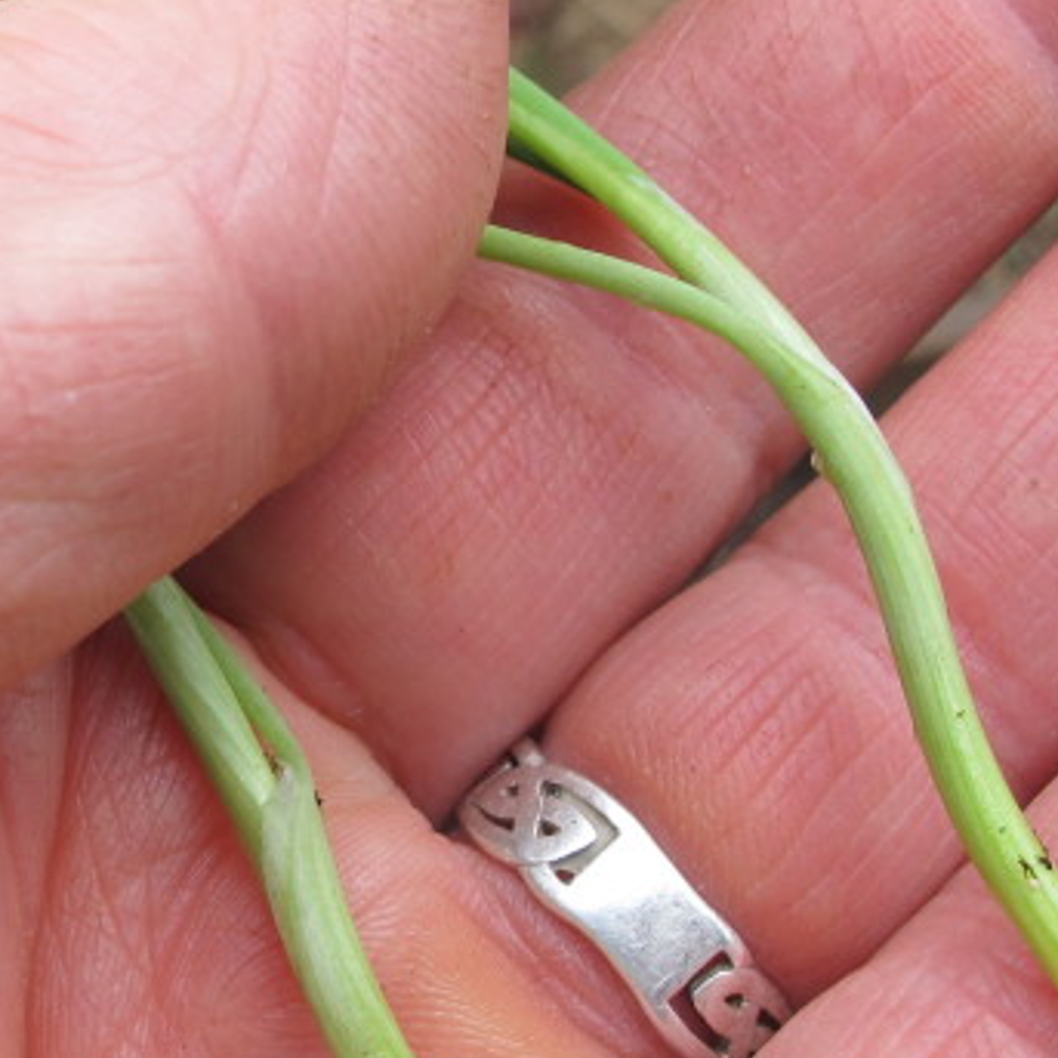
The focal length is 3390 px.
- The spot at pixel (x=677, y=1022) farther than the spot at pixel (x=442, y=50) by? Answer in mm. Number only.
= 29
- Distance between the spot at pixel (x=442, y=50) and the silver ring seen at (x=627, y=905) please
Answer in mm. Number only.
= 53
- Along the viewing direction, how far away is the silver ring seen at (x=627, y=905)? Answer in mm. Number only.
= 187
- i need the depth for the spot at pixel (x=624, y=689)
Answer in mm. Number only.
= 194
